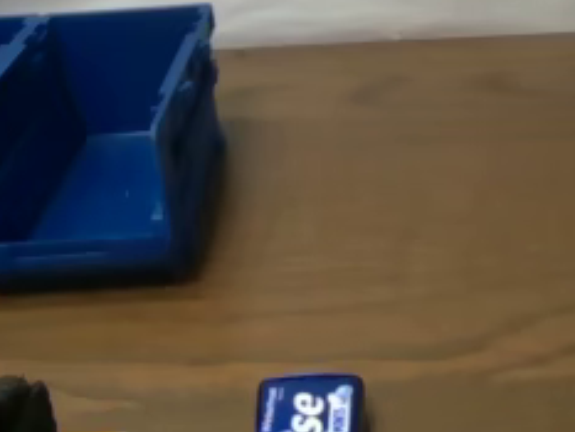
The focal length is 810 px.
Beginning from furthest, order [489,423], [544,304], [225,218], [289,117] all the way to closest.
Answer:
[289,117] → [225,218] → [544,304] → [489,423]

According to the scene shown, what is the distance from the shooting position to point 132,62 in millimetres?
493

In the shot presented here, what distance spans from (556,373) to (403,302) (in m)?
0.08

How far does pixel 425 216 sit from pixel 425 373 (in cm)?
11.0

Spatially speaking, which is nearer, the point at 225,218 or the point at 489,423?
the point at 489,423

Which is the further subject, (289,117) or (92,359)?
(289,117)

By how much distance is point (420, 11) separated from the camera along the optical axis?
59.7 centimetres

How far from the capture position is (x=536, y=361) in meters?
0.33

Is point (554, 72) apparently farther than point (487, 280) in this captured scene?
Yes

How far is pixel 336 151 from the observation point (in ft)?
1.60

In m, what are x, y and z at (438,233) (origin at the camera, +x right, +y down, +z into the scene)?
(0.077, 0.009, 0.409)

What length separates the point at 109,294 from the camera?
403 millimetres

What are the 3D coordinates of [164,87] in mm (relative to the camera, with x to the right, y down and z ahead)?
(-56, -61, 391)

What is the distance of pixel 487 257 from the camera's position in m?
0.39

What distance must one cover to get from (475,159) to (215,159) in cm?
14.9

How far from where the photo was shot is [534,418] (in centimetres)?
30.6

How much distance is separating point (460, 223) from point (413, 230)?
0.03 m

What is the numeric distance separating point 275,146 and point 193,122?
0.09 m

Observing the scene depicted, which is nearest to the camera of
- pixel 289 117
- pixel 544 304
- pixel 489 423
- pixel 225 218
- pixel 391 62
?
pixel 489 423

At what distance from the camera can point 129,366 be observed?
0.36m

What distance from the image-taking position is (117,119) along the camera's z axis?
514 mm

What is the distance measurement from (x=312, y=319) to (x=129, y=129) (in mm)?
206

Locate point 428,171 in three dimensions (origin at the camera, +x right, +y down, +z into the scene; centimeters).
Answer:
(8.1, -2.5, 45.8)
